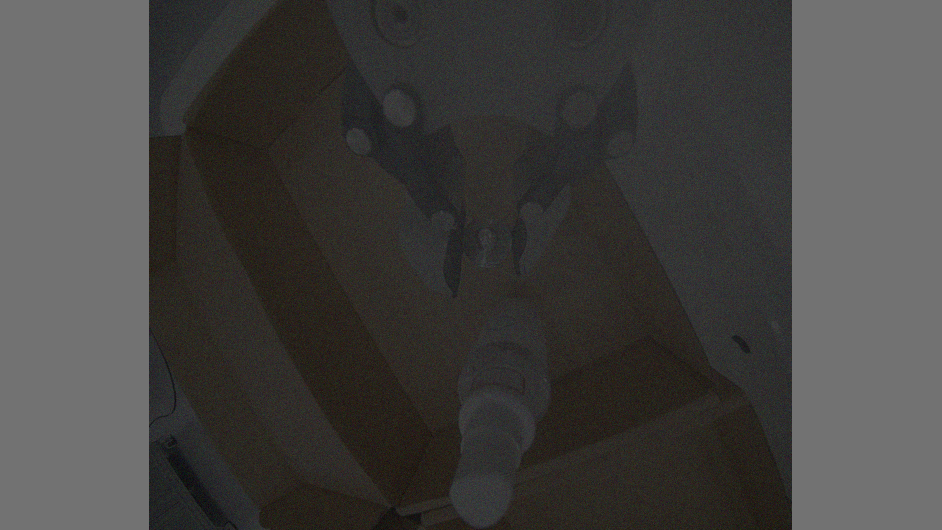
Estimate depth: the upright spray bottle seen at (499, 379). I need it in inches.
3

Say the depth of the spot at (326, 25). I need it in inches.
6

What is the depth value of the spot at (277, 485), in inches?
10

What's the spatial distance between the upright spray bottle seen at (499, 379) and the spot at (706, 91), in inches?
9

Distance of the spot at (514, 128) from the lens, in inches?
7

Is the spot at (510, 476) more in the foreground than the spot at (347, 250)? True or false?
True.

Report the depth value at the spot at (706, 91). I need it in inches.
6

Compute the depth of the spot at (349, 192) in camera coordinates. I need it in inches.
8

